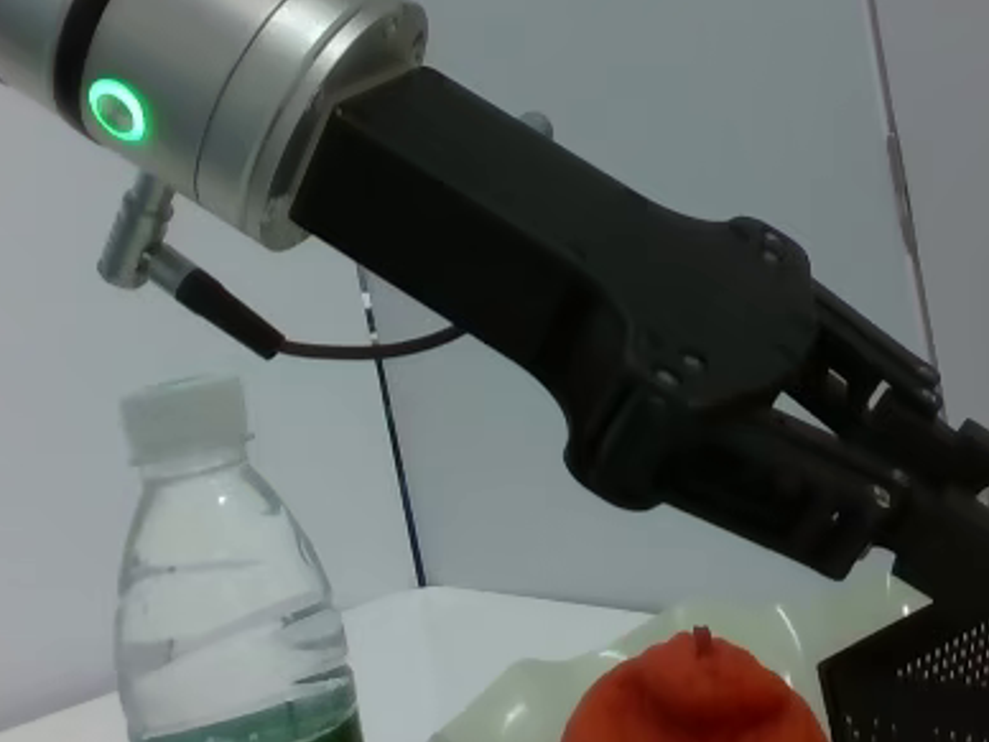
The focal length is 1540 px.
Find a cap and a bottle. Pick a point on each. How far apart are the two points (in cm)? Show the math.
Cap: at (182, 416), depth ≈ 39.9 cm
Bottle: at (233, 654), depth ≈ 39.5 cm
Offset in the image plane ≈ 6.2 cm
Depth offset = 39.9 - 39.5 = 0.4 cm
Distance = sqrt(offset in the image plane^2 + depth offset^2) = sqrt(6.2^2 + 0.4^2) = 6.2 cm
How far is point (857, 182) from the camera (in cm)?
62.7
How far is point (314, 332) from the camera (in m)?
0.902
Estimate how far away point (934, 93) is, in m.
0.593
